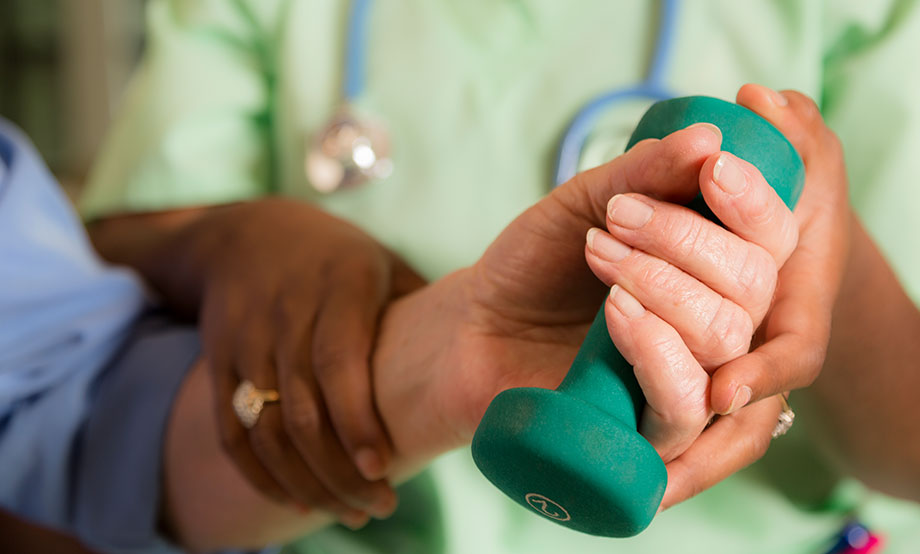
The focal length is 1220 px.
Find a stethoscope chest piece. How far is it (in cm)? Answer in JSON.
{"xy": [347, 153], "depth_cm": 63.4}
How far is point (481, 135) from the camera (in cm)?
62.2
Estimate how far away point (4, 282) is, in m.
0.684
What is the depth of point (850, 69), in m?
0.514
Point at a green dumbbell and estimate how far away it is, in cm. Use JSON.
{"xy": [599, 387], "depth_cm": 40.5}
